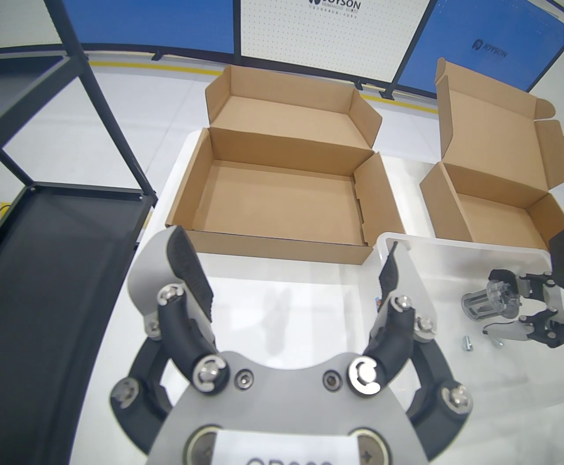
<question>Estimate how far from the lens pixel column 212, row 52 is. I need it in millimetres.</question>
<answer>1626 millimetres</answer>
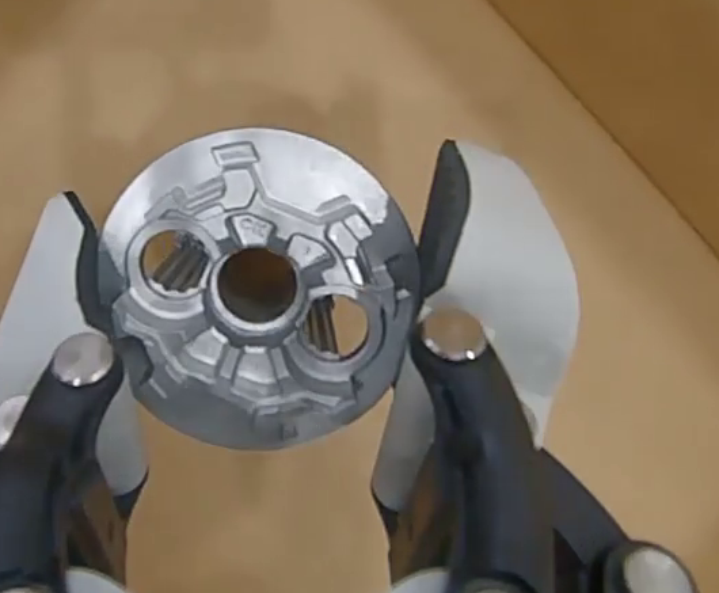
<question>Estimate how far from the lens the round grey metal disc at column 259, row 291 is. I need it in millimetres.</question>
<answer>114 millimetres</answer>
